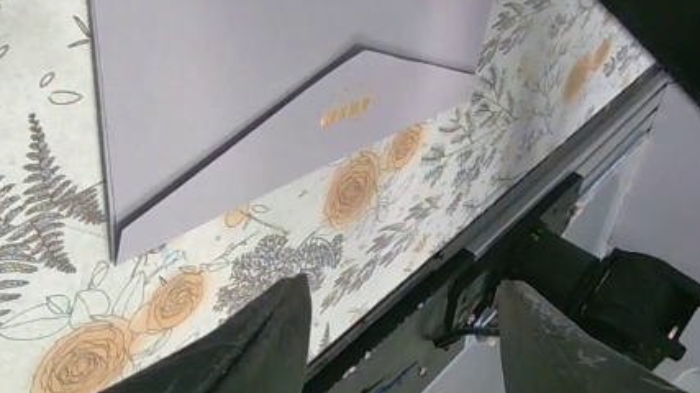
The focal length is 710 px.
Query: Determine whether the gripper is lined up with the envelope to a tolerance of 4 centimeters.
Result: no
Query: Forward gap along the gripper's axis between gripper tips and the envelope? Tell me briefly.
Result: About 13.4 centimeters along the axis.
